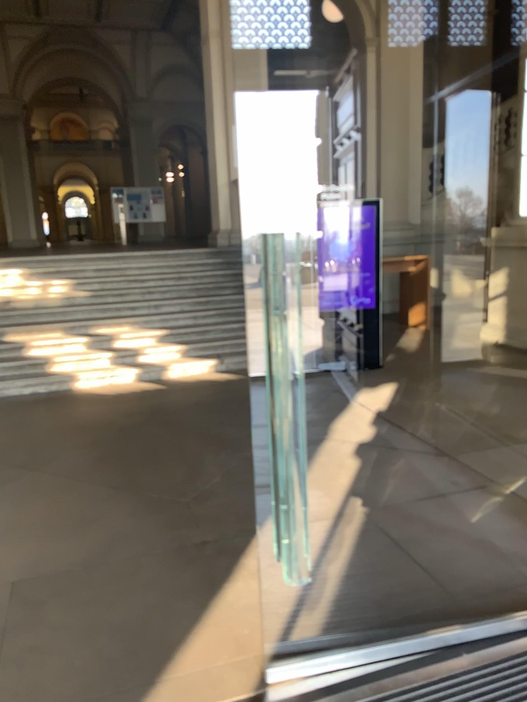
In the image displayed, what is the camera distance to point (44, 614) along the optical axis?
7.78 ft

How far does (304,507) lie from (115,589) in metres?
1.11

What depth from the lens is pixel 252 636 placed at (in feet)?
7.21

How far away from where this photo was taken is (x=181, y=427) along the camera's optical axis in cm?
458

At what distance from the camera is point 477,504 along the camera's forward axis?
3.16 metres

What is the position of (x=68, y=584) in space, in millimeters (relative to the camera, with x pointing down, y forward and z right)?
(1082, 2572, -870)

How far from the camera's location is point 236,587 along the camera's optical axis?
2504 millimetres

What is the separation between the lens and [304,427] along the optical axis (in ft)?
14.8

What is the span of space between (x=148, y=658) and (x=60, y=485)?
1.75 metres

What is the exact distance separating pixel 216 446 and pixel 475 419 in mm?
2062

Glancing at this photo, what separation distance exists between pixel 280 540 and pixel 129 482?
1.23m

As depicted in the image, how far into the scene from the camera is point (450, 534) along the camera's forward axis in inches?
113

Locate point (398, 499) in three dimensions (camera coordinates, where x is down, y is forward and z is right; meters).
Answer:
(0.89, 3.25, 0.77)

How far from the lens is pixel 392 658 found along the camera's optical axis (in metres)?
2.05

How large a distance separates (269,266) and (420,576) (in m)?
1.61

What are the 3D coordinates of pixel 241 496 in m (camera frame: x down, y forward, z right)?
(0.90, 3.37, -0.12)

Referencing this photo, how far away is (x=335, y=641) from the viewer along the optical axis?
2.13 metres

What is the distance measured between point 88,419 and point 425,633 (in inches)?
134
